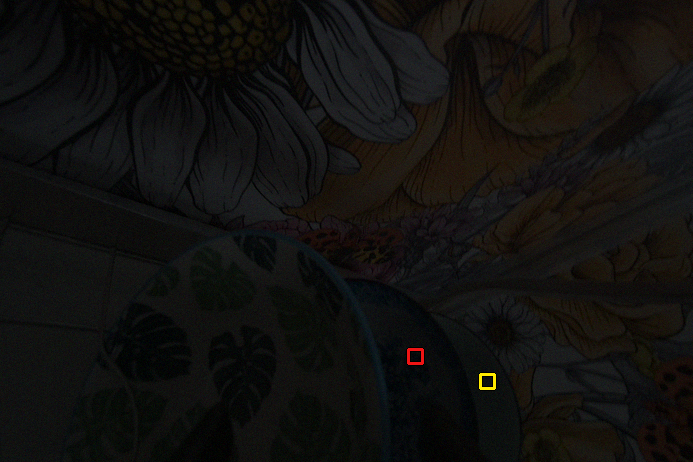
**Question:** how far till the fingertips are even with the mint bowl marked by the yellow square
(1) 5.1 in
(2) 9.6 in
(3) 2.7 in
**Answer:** 3

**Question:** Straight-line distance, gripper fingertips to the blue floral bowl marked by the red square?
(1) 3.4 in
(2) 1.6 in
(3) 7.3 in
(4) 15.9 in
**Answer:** 1

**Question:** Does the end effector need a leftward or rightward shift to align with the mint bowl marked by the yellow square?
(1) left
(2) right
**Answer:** 2

